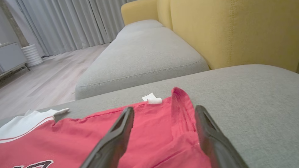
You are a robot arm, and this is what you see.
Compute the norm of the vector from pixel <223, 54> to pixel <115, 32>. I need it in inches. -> 130 inches
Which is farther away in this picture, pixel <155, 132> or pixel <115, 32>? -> Pixel <115, 32>
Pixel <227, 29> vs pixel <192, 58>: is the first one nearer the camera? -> Yes
